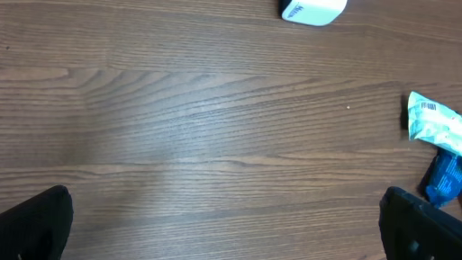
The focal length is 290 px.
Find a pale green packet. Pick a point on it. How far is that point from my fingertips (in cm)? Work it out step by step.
Where the fingertips would meet: at (219, 203), depth ≈ 9.5 cm
Pale green packet: at (438, 125), depth ≈ 49.2 cm
Ahead = object depth − fingertip depth = 49.2 − 9.5 = 39.7 cm
Right of the fingertips ≈ 36.7 cm
Down from the fingertips ≈ 1.0 cm
Total distance = √(ahead² + right² + down²) = √(39.7² + 36.7² + 1.0²) = 54.1 cm
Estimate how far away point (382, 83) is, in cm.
51.9
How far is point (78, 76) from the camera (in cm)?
37.8
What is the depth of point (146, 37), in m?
0.41
